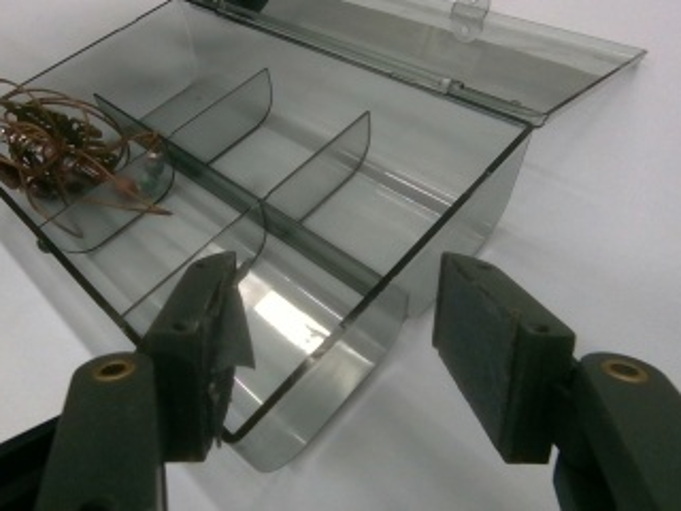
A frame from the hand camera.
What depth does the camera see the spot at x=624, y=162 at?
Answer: 19.4 cm
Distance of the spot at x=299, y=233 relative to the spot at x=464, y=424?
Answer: 7.9 cm
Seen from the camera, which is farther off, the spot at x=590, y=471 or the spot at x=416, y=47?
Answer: the spot at x=416, y=47
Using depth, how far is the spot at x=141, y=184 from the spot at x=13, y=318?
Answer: 7.2 cm
